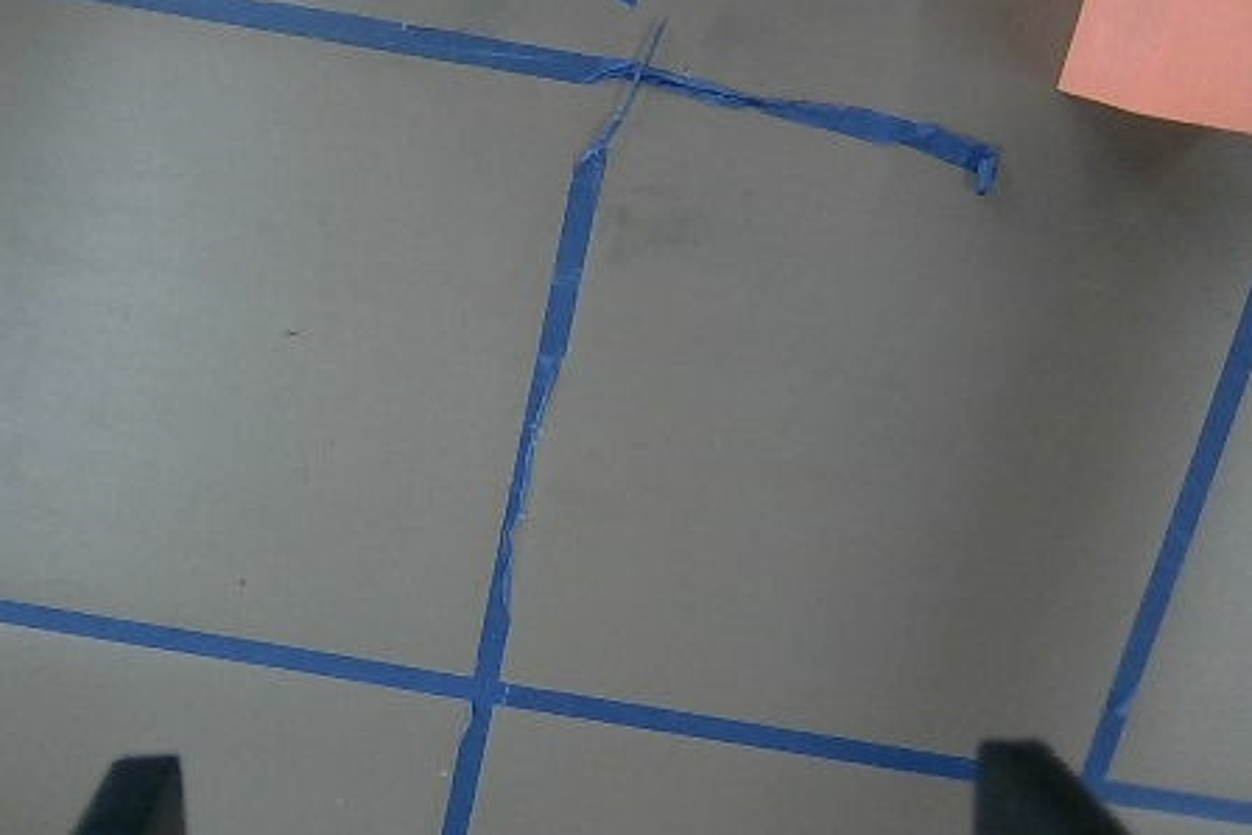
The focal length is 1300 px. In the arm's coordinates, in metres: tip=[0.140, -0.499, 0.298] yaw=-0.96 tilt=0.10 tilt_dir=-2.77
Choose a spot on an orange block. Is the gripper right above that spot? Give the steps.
Orange block: pixel (1225, 1)
Where the gripper would land: (535, 303)
Gap right in the image ≈ 0.194 m
Gap up in the image ≈ 0.096 m
Image right, in the arm's axes = (cos(yaw), sin(yaw)) = (cos(-0.96), sin(-0.96)) = (0.574, -0.819)
Image up, in the arm's axes = (-sin(yaw), cos(yaw)) = (0.819, 0.574)
Move = gap right * image right + gap up * image up = 0.194 * (0.574, -0.819) + 0.096 * (0.819, 0.574) = (0.190, -0.104) m
New position = tip + move = (0.140, -0.499) + (0.190, -0.104) = (0.330, -0.603) m
Length of the move = sqrt(0.190^2 + (-0.104)^2) = 0.217 m
Lined up (within 0.02 m)? 0.217 >= 0.02, so no
